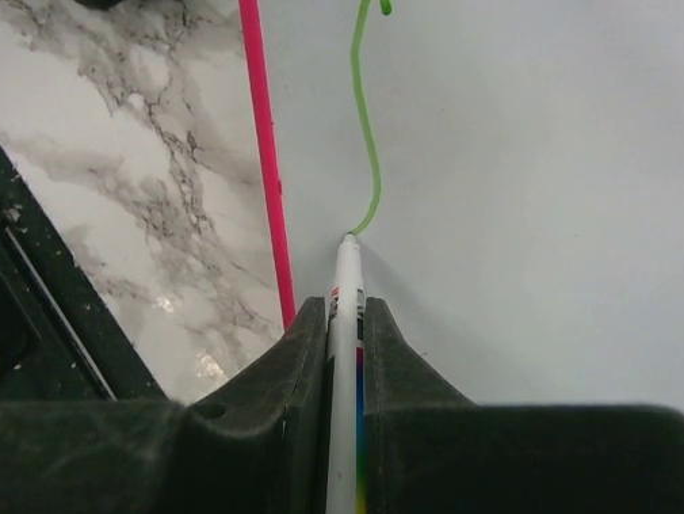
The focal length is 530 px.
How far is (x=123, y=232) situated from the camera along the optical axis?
335 millimetres

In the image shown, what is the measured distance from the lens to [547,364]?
0.662ft

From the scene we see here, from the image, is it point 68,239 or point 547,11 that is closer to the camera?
point 547,11

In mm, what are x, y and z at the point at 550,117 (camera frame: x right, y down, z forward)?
(62, -42, 154)

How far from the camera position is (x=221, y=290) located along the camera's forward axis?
31.6 cm

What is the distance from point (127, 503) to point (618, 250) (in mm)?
176

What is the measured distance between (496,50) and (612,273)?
87 millimetres

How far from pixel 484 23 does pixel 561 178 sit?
2.11 inches

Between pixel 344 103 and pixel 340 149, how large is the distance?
0.015 meters

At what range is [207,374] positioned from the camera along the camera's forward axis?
0.305 metres

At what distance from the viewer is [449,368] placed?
20.7cm

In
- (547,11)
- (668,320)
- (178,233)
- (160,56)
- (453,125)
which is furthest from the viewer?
(160,56)

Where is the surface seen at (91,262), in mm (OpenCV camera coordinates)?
(-153, 3, 333)

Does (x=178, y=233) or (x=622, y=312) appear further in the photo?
(x=178, y=233)

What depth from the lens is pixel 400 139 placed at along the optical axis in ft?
0.541

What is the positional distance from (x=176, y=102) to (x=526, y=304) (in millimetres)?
269

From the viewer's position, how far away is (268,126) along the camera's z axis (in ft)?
0.553

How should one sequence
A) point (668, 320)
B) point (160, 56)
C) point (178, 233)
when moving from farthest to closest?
1. point (160, 56)
2. point (178, 233)
3. point (668, 320)

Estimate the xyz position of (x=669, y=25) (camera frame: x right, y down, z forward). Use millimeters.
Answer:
(89, -63, 137)

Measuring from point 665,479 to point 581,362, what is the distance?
185mm

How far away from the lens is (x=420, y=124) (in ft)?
0.529

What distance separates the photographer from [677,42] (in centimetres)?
13.9
